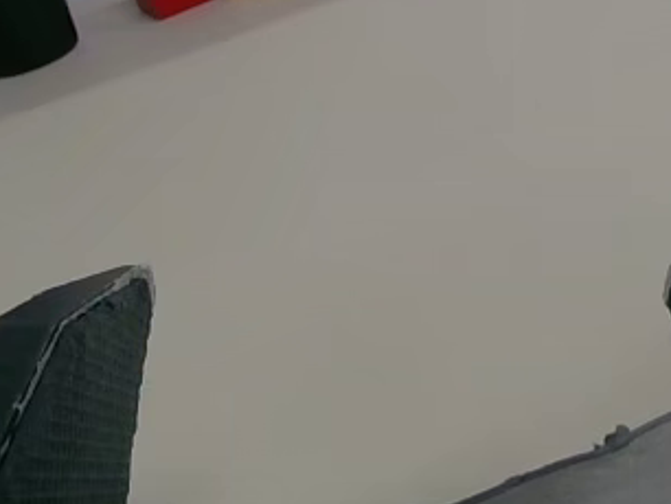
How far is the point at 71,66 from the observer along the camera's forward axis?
1.523 feet

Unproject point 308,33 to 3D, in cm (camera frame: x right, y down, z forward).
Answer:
(-1.3, -10.7, 42.0)

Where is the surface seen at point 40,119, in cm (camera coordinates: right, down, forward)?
(-13.9, -6.2, 40.3)

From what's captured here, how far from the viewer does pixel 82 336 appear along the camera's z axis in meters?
0.08

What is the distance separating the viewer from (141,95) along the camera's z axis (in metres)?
0.40

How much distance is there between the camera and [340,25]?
41.8 centimetres

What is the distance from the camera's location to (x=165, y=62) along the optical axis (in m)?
0.43

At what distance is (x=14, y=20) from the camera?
0.46 meters

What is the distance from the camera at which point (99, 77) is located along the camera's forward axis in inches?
17.22

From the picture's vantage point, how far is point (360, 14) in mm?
427

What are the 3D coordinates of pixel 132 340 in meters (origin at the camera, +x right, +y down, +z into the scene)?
(-0.023, 0.010, 0.098)

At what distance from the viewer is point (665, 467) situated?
144 millimetres
